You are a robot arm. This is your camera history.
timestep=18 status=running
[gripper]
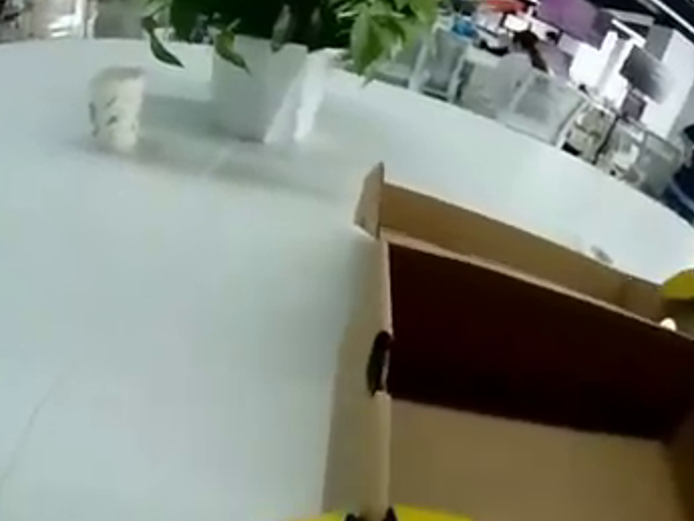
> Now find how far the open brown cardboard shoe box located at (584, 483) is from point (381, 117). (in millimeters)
634
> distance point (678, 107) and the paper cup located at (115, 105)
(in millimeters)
6699
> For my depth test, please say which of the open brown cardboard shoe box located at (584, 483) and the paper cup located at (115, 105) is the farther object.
paper cup
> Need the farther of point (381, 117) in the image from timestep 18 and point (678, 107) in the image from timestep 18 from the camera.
point (678, 107) in the image from timestep 18
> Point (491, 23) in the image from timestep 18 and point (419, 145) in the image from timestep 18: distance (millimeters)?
6346
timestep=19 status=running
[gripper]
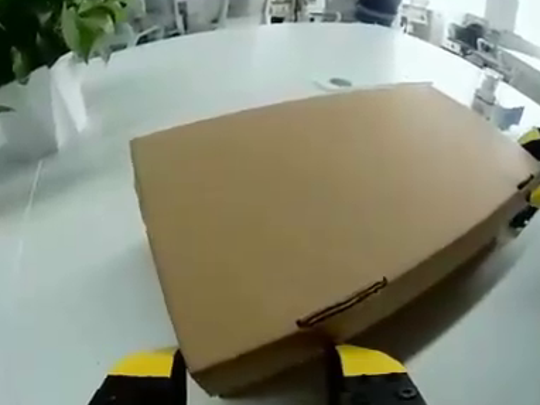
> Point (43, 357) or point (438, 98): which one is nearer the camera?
point (43, 357)
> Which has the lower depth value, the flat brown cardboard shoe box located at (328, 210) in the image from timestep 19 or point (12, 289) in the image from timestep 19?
flat brown cardboard shoe box located at (328, 210) in the image from timestep 19
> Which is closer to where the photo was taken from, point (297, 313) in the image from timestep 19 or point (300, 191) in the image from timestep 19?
point (297, 313) in the image from timestep 19
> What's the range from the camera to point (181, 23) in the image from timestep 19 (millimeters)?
2454
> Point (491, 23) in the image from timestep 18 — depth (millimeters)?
5516
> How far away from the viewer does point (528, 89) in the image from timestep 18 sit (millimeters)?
2017
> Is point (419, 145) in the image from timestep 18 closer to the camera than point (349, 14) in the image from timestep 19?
Yes
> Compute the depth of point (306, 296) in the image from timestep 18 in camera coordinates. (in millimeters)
299
